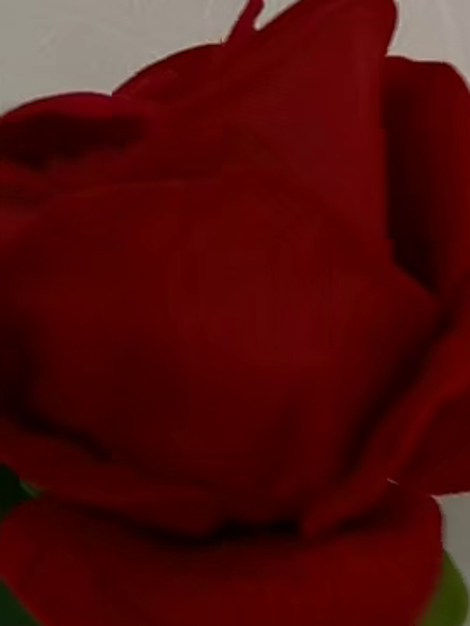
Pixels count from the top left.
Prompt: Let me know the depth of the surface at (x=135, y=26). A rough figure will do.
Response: 12 cm.

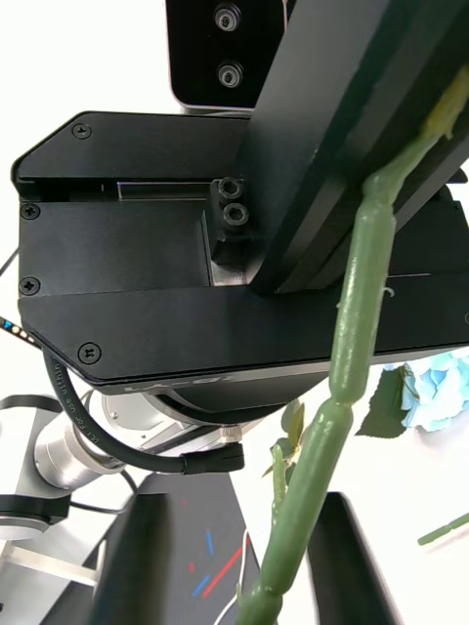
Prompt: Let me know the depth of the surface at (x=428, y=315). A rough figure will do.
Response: 9 cm.

